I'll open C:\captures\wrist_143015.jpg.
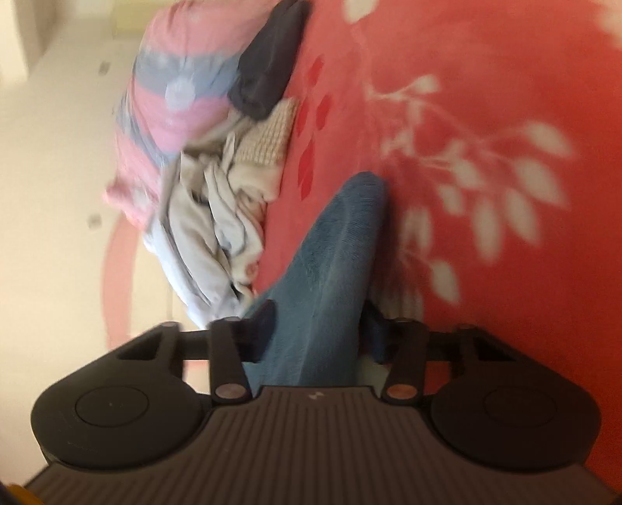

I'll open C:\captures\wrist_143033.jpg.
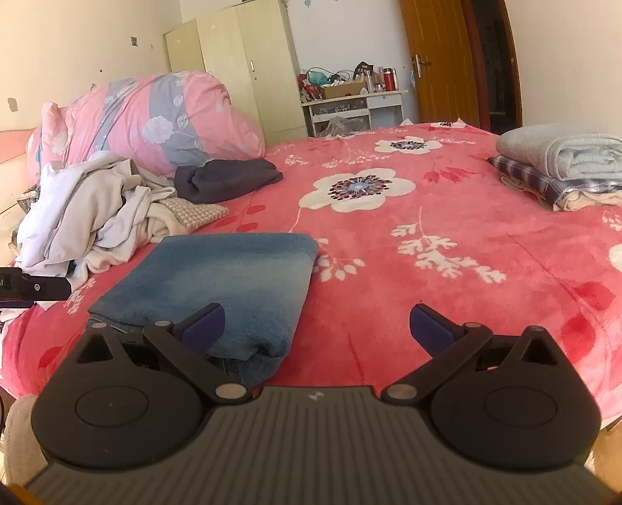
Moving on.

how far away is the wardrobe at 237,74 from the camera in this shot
78.9 inches.
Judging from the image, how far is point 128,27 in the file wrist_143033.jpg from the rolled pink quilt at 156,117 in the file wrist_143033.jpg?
59.9 inches.
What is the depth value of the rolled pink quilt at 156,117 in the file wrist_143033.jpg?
33.8 inches.
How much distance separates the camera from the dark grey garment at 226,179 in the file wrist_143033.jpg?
29.7 inches.
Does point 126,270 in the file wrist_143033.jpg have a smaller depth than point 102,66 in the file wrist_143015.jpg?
Yes.
